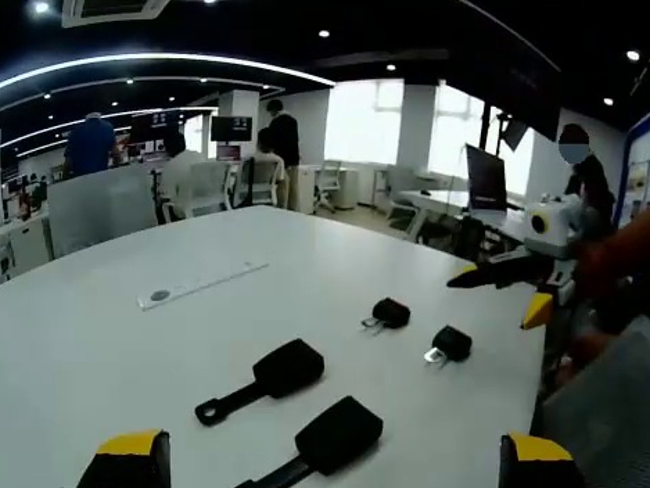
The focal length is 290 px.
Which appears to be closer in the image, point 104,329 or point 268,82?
point 104,329

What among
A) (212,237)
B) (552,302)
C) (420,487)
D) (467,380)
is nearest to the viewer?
(420,487)

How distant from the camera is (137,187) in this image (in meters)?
0.970

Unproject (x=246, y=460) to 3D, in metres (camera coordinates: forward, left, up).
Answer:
(0.203, 0.074, -0.190)

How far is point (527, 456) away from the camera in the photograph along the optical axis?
0.058m

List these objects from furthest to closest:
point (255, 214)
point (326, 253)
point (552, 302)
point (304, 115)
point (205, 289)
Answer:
point (304, 115) > point (255, 214) > point (326, 253) > point (205, 289) > point (552, 302)

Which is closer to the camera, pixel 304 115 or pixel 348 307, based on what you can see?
pixel 348 307

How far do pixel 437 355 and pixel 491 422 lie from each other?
0.130m

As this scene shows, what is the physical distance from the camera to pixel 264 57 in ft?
13.663

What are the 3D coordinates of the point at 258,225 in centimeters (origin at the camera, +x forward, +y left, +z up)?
(99.0, 22.7, 6.8)

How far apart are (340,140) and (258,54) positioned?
2.180 meters

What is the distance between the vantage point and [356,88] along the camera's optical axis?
4802 mm

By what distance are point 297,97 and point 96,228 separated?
18.407ft

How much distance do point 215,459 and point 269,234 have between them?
0.712 metres

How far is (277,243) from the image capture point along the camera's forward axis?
0.801 metres

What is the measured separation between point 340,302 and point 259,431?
285 millimetres

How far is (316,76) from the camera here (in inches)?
187.64

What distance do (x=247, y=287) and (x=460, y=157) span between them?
3.846m

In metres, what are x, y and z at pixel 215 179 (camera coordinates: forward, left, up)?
(2.247, 0.883, 0.549)

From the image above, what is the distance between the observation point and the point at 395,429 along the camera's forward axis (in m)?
0.246

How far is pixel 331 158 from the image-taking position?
211.16 inches

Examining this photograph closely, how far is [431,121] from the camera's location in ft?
13.395

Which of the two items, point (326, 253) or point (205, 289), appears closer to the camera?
point (205, 289)
